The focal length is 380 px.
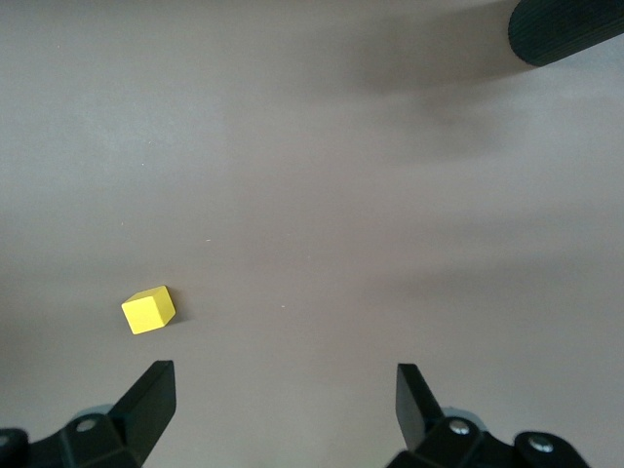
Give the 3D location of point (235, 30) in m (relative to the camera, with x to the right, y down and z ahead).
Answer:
(-0.108, -0.279, 0.510)

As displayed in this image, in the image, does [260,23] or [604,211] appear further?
[604,211]

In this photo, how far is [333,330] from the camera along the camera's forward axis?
59.4 cm

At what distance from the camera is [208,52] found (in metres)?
0.516

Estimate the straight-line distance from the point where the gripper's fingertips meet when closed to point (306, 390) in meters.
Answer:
0.492

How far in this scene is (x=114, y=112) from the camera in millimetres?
532

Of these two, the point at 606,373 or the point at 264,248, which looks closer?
the point at 264,248

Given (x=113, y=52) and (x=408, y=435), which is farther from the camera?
(x=113, y=52)

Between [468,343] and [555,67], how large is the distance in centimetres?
42.2

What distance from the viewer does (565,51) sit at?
45.2cm

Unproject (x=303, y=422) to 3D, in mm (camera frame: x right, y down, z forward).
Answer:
(-18, 313, 627)

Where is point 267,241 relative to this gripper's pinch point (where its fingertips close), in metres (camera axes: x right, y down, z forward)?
(-0.059, -0.051, 0.404)

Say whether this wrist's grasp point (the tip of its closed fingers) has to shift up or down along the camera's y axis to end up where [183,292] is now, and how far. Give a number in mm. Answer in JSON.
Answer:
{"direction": "down", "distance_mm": 28}

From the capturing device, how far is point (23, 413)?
626 millimetres

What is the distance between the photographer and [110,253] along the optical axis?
22.54 inches

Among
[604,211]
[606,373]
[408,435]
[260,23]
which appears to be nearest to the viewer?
[408,435]

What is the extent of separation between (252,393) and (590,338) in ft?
1.806

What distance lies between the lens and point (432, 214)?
1.831 feet

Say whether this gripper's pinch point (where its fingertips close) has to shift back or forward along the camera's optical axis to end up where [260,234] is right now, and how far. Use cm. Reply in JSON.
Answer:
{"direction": "forward", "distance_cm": 40.2}

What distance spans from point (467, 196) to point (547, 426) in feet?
1.372

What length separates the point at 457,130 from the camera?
53.5 centimetres

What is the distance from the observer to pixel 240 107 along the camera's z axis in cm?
53.0

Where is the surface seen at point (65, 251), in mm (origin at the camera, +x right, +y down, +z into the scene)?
(-380, 24, 572)

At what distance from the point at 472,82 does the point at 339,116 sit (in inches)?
7.49

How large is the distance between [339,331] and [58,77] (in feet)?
1.804

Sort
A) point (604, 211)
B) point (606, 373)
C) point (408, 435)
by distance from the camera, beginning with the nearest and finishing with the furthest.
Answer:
point (408, 435) < point (604, 211) < point (606, 373)

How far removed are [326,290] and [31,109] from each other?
1.634ft
